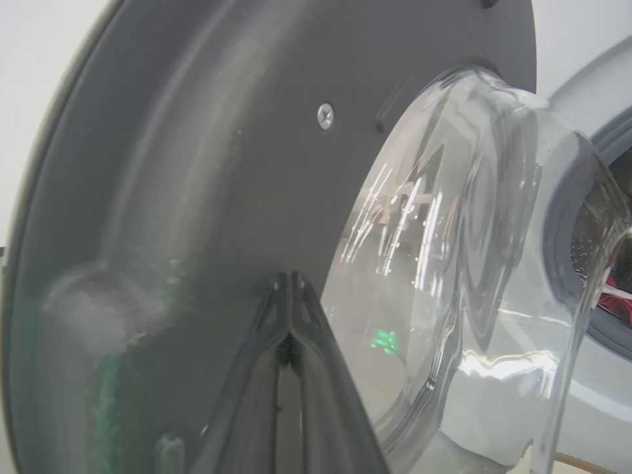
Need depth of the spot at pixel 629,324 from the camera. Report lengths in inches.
16.6 in from the camera.
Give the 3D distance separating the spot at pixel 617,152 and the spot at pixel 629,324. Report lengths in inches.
Approximately 9.1 in.
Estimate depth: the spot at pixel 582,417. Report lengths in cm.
It's about 44.2 cm away.
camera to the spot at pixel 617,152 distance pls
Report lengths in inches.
Approximately 13.5 in.
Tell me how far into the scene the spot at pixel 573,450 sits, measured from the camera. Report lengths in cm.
Roughly 46.2 cm.
